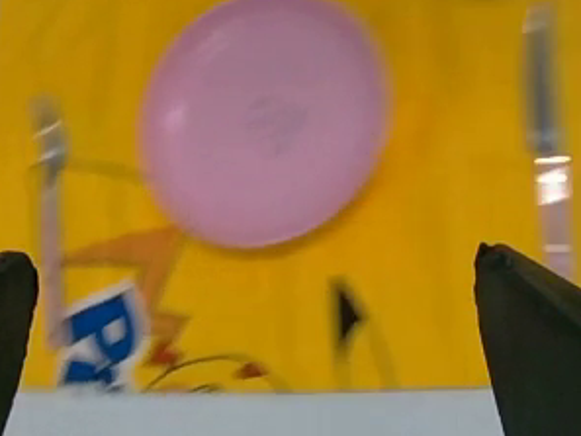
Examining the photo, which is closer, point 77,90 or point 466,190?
point 466,190

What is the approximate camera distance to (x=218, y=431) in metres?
0.57

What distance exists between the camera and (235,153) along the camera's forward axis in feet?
1.97

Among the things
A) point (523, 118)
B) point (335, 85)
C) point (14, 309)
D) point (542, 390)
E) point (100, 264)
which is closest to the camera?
point (542, 390)

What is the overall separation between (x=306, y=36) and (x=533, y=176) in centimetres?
20.4

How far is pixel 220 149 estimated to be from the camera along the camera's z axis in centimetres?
60.6

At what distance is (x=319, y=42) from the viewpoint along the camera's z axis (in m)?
0.59

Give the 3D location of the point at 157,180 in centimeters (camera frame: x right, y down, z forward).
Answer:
(-10.6, -3.0, 61.6)

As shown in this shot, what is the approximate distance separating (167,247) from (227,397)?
125 mm

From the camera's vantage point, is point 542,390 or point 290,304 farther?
point 290,304

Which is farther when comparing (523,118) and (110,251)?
(110,251)

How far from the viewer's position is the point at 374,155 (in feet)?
1.82

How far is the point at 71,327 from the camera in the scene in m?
0.63

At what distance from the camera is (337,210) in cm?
55.4

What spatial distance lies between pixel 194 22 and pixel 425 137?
0.21 meters

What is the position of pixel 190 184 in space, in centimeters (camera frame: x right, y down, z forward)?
(-7.8, -2.7, 60.7)

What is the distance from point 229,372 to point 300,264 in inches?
3.74

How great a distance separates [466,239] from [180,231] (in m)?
0.22

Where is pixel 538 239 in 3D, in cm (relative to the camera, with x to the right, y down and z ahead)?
(16.3, 1.4, 51.2)

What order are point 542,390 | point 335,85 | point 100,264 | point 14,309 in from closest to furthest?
point 542,390 → point 14,309 → point 335,85 → point 100,264

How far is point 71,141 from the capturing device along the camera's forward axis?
2.177ft

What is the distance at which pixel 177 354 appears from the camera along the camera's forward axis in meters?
0.59

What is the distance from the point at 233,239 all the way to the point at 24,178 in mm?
217
